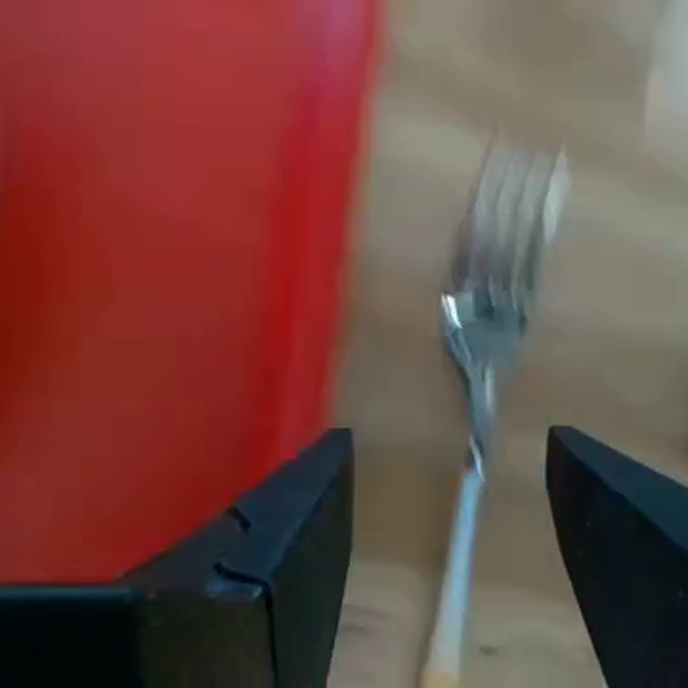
<question>Along the gripper's axis, how far is the fork at (486, 327) ahead of the jaws?</question>
<answer>8.9 cm</answer>
<question>Side offset from my fingertips to the fork at (486, 327)?</question>
<answer>1.7 cm right</answer>
